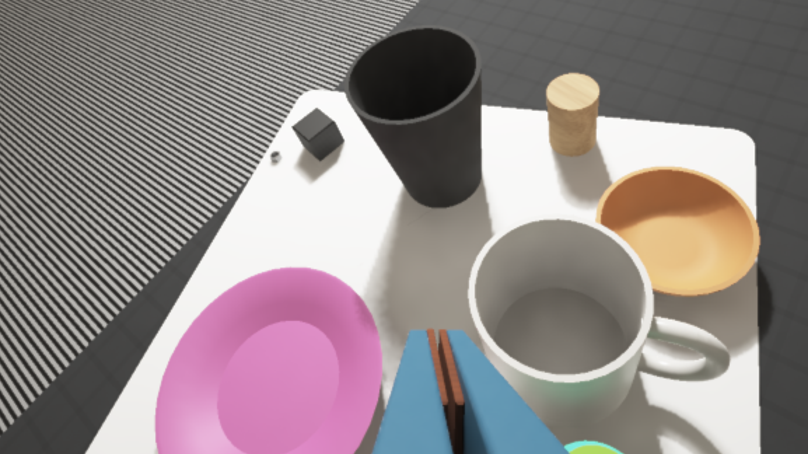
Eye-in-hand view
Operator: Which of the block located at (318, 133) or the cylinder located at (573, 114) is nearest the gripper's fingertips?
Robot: The cylinder.
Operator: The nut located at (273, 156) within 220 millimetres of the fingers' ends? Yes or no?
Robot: No.
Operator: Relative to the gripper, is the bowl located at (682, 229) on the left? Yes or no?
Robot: No.
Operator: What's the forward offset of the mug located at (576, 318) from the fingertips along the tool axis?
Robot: 198 millimetres.
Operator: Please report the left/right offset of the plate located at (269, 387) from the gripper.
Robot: 88 millimetres left.
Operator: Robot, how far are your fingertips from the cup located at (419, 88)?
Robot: 290 millimetres.
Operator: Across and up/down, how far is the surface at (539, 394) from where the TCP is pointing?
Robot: 59 millimetres right and 74 millimetres down.
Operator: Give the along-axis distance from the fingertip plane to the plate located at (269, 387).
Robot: 218 millimetres.
